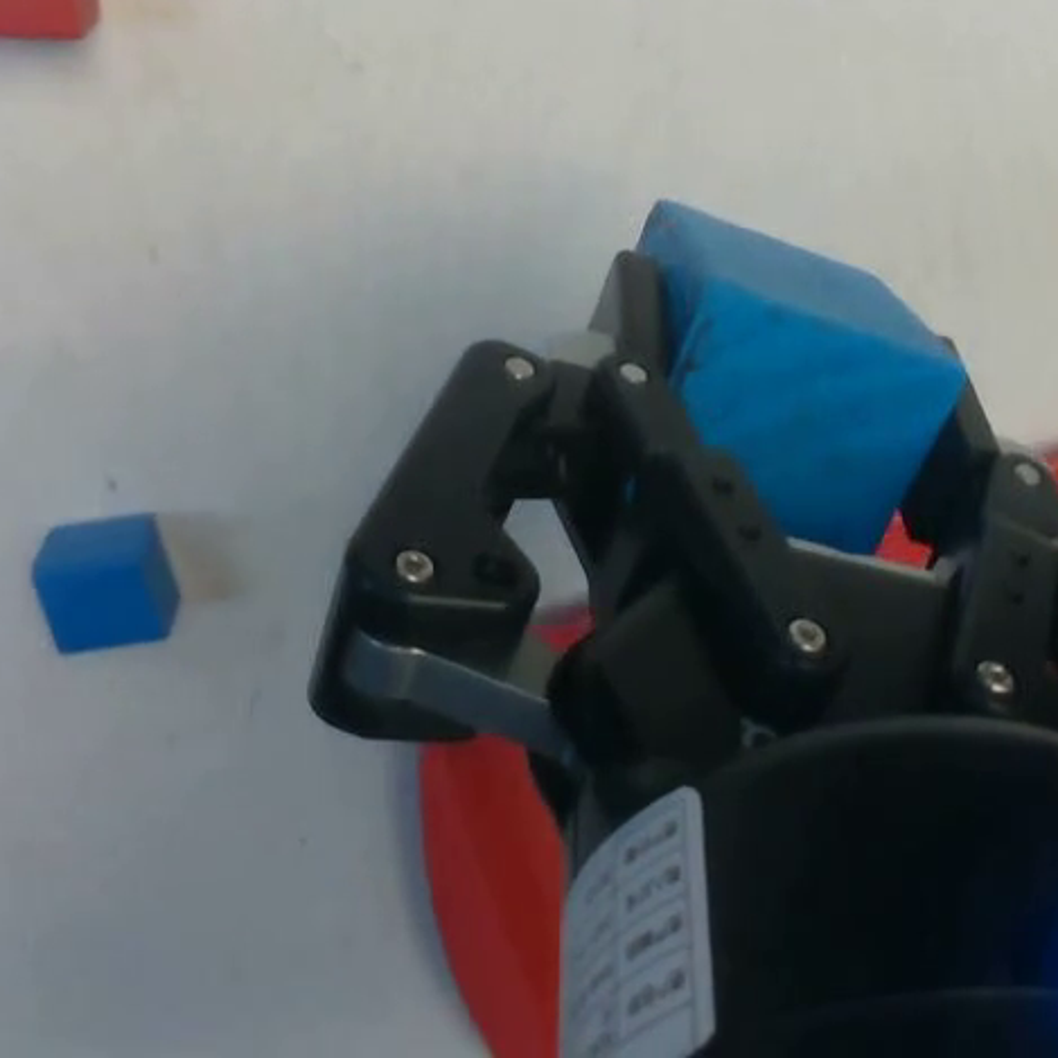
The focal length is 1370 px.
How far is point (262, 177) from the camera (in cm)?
36.1
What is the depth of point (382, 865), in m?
0.471
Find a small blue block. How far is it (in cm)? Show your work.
Pixel: (104, 578)
Edges: (39, 593), (173, 573)
Span in the image = √((173 − 39)² + (593 − 573)²) = 135 px
True span ≈ 3.7 cm
Depth = focal length × true span / span in the image = 1370 × 3.7 / 135 = 37.5 cm
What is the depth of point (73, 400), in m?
0.383
